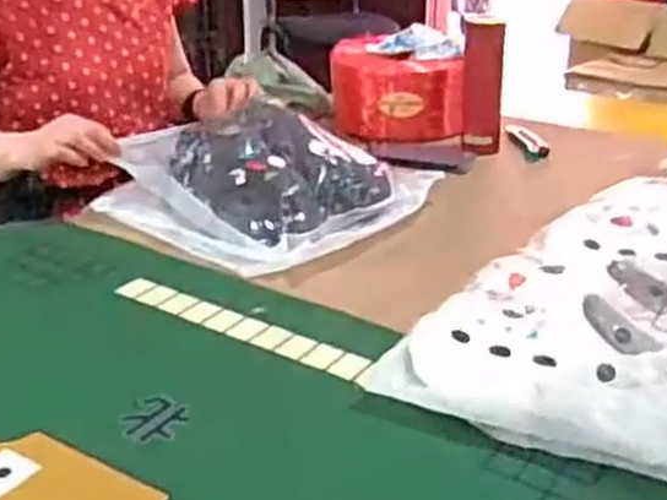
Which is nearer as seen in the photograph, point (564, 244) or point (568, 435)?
point (568, 435)

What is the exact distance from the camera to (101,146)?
1.19 metres

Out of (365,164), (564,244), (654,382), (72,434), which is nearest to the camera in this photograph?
(654,382)

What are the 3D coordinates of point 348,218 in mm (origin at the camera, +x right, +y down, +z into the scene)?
(21, -40, 1163)

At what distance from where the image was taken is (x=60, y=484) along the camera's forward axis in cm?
74.0

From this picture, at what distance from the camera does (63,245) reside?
1.09 metres

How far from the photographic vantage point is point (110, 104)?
136.2cm

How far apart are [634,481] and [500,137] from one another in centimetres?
82.0

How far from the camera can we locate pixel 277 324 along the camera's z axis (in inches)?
37.39

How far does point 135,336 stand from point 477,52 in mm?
742

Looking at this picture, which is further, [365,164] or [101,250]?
[365,164]

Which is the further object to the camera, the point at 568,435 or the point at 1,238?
the point at 1,238

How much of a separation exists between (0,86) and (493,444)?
0.89 meters

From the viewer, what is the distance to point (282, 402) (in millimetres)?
831

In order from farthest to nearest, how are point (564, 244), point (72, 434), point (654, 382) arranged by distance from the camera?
1. point (564, 244)
2. point (72, 434)
3. point (654, 382)

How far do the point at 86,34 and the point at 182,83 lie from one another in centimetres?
21.9

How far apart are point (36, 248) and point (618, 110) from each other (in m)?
1.46

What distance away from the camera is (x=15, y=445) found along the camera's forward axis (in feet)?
2.56

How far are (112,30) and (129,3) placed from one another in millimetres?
55

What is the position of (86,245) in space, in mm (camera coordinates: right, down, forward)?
(-286, -6, 1089)

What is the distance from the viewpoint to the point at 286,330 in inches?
36.77

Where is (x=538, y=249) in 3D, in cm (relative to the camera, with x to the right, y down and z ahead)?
(24.4, -0.1, 106.7)

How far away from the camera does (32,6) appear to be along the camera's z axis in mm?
1271
